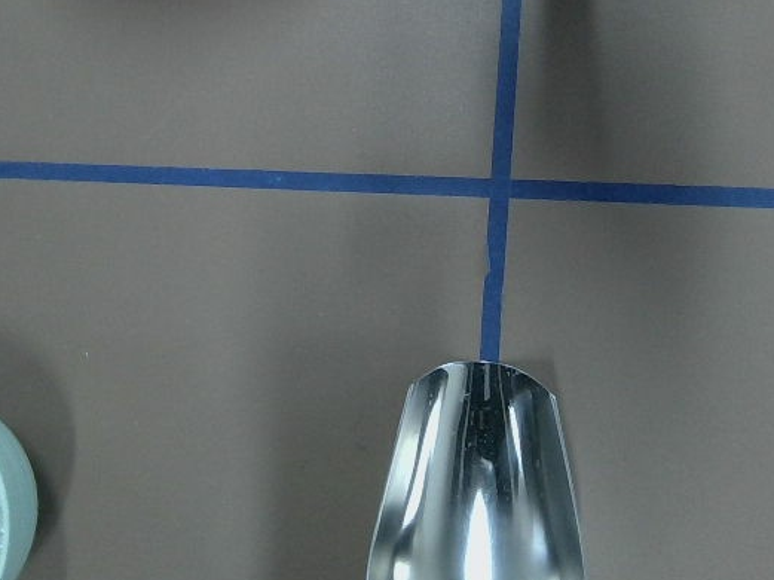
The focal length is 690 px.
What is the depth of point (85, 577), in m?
0.373
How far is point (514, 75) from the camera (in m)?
0.359
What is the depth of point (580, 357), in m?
0.345
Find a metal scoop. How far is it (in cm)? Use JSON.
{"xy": [477, 542], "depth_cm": 31.2}
